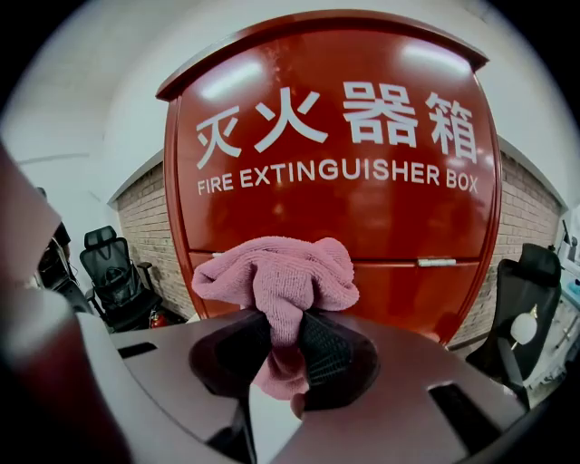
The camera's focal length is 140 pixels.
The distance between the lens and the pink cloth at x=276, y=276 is 7.4 cm.
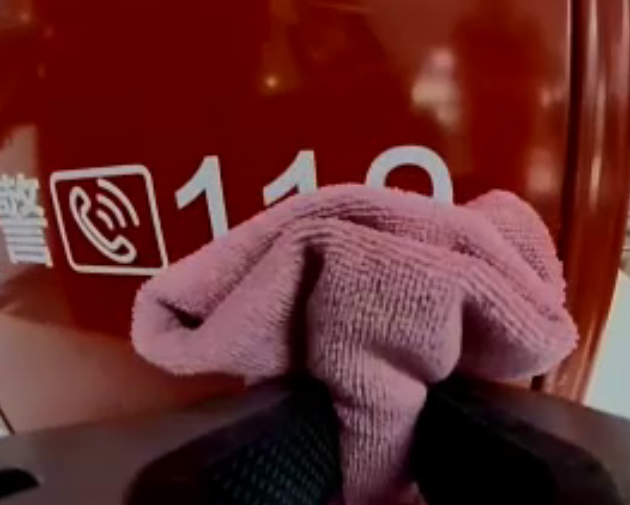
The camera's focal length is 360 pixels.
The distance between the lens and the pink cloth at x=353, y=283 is 7.9 cm.
